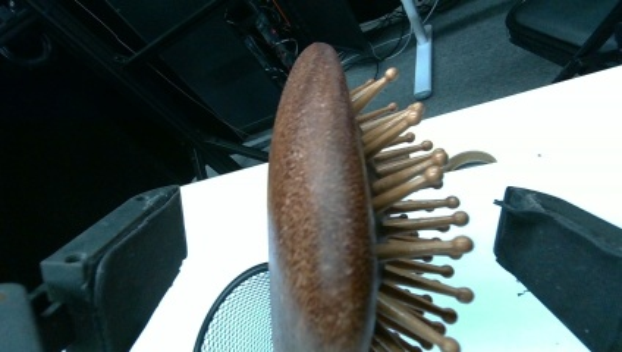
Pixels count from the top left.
sensor-to-brush at (319, 204) distance ... 0.05 meters.
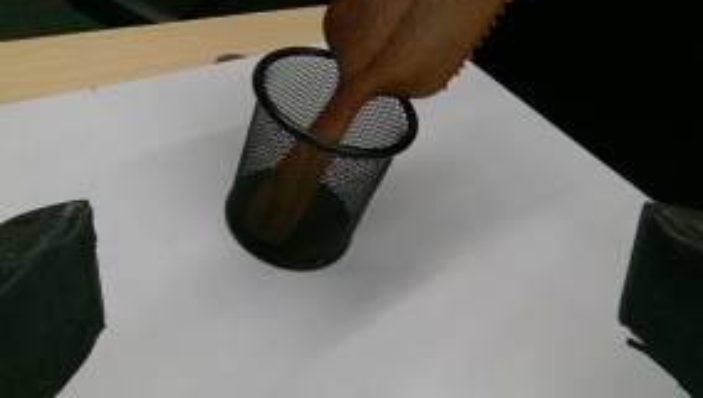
sensor-to-cup at (298, 221) distance ... 0.29 meters.
